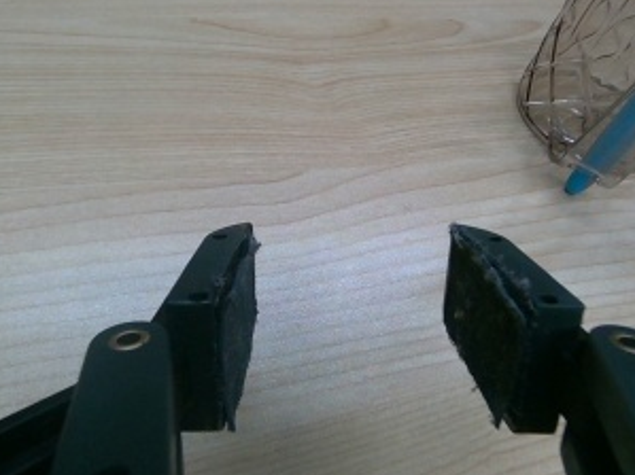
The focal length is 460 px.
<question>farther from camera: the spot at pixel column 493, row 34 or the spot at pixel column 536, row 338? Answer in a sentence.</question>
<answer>From the camera's viewpoint, the farther of the spot at pixel column 493, row 34 and the spot at pixel column 536, row 338 is the spot at pixel column 493, row 34.</answer>
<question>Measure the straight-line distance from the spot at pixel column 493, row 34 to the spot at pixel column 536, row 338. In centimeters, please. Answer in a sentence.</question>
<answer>The segment joining the spot at pixel column 493, row 34 and the spot at pixel column 536, row 338 has a length of 22.2 centimeters.</answer>
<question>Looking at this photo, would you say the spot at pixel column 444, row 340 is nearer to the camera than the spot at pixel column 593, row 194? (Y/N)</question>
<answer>Y</answer>
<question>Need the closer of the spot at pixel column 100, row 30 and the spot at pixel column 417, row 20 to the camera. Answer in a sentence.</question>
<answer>Of the two, the spot at pixel column 100, row 30 and the spot at pixel column 417, row 20, the one nearest the camera is the spot at pixel column 100, row 30.</answer>
